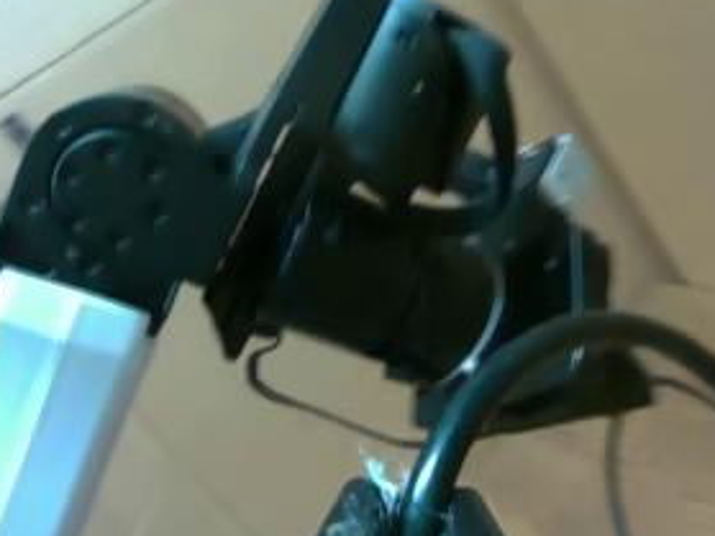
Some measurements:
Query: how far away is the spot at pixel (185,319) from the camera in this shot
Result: 947 millimetres
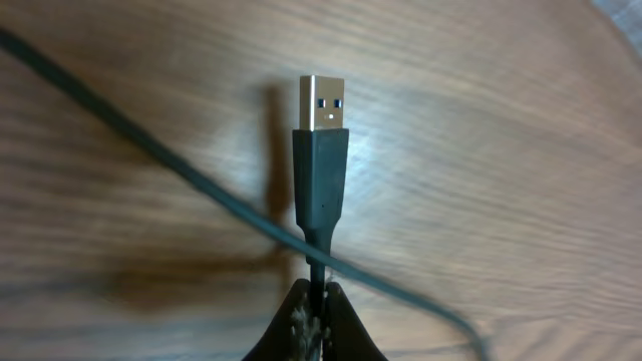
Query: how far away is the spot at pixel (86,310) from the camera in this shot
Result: 94 millimetres
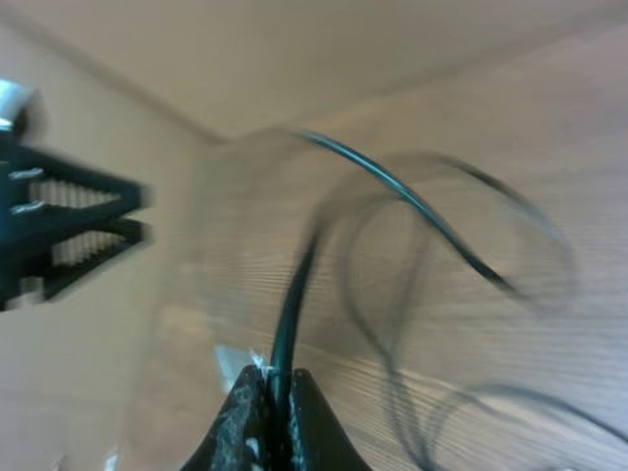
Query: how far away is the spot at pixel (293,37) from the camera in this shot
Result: 567 millimetres
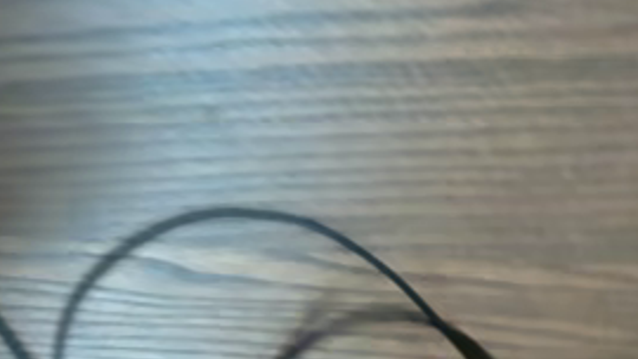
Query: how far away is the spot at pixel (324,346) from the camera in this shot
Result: 356 millimetres
